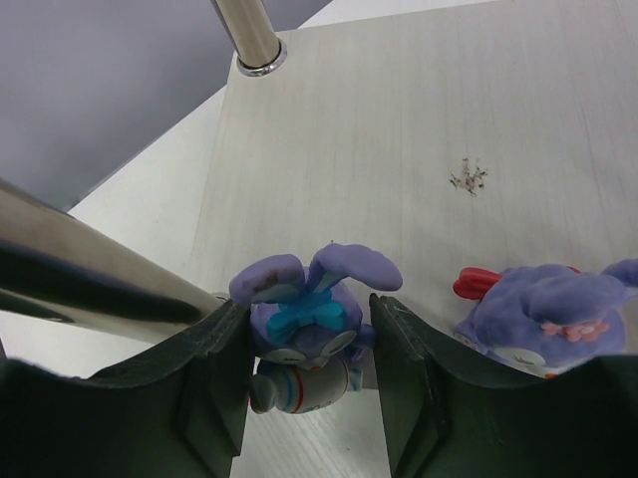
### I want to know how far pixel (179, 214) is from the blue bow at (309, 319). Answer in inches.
7.9

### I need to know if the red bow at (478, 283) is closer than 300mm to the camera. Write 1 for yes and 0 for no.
1

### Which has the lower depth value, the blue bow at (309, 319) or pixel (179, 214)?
blue bow at (309, 319)

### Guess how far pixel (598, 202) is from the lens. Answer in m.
0.155

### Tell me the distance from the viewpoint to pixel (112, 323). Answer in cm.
10.8

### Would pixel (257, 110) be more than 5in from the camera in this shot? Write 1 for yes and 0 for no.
1

